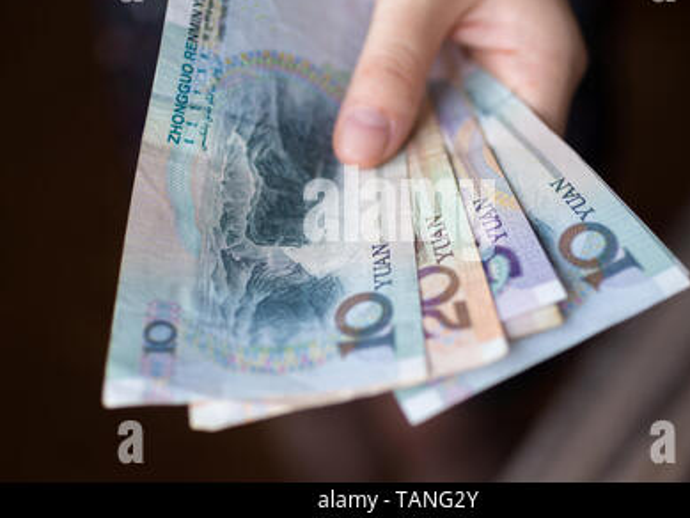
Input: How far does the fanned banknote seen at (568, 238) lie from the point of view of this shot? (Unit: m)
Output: 0.260 metres
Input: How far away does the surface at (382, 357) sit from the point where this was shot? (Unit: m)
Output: 0.241 metres
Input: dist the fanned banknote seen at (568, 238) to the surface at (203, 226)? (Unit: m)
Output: 0.082 metres
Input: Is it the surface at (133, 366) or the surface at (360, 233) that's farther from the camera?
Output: the surface at (360, 233)
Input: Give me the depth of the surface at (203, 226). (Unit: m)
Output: 0.256 metres
